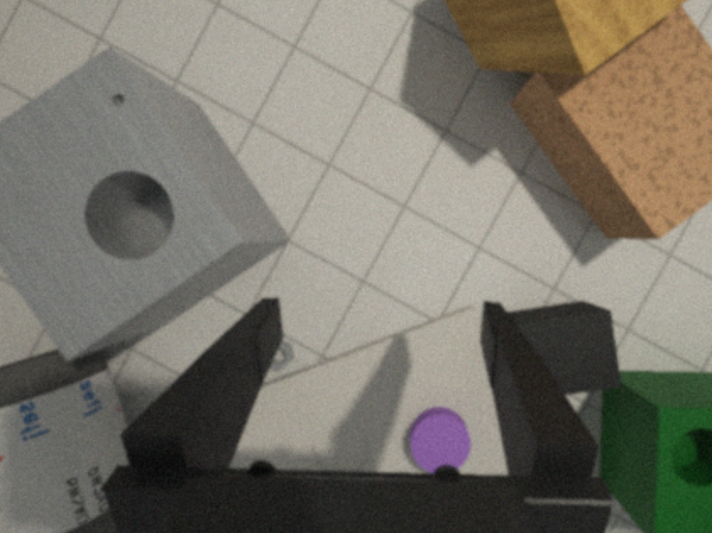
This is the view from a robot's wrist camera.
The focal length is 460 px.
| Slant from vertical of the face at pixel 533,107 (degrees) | 0 |
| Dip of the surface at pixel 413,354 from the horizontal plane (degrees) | 0 |
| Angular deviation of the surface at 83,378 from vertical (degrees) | 16 |
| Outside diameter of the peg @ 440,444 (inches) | 1 |
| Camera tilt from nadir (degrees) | 7 |
